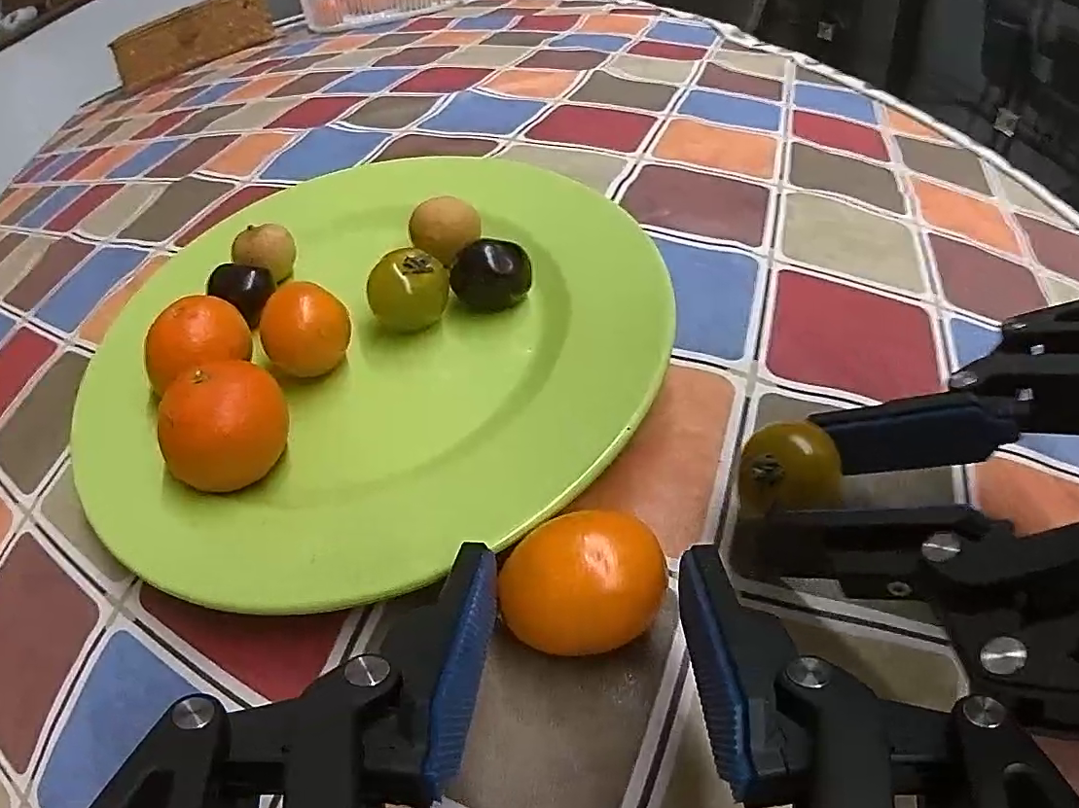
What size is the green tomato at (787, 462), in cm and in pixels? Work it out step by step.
Physical size ≈ 2.1 cm
Edges: (783, 421), (793, 511)
Apparent size = √((793 − 783)² + (511 − 421)²) = 91 px
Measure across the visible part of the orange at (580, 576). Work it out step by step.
Physical size ≈ 3.1 cm
Edges: (569, 511), (595, 655)
Apparent size = √((595 − 569)² + (655 − 511)²) = 146 px
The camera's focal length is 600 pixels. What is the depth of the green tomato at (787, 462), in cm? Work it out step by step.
Distance from the camera = focal length × physical size ÷ apparent size = 600 × 2.1 ÷ 91 = 13.8 cm
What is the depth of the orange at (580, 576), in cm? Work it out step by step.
Distance from the camera = focal length × physical size ÷ apparent size = 600 × 3.1 ÷ 146 = 12.7 cm
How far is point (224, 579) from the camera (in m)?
0.122
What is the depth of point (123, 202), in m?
0.319
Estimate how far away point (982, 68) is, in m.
0.967
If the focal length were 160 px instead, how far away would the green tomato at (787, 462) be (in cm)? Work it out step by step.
Distance from the camera = focal length × physical size ÷ apparent size = 160 × 2.1 ÷ 91 = 3.7 cm
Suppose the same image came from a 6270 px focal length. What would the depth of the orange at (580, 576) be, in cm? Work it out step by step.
Distance from the camera = focal length × physical size ÷ apparent size = 6270 × 3.1 ÷ 146 = 133.1 cm
